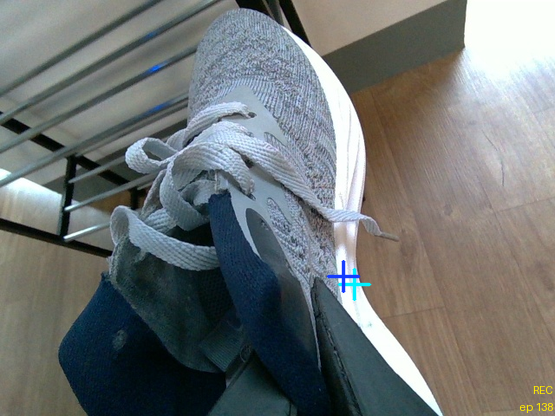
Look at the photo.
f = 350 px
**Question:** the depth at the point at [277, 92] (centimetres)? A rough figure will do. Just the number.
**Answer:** 14

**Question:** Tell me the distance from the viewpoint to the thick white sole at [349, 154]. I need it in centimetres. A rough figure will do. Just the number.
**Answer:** 17

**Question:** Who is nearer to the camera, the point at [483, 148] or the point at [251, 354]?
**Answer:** point at [251, 354]

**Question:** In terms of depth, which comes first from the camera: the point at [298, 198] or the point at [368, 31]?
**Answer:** point at [298, 198]

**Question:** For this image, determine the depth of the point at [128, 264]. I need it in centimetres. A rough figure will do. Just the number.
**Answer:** 10

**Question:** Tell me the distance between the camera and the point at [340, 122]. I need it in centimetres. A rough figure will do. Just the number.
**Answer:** 17

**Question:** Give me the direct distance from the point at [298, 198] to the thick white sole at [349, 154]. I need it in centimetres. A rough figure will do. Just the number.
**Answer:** 7

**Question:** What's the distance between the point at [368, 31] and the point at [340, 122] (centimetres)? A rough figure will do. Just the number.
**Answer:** 43

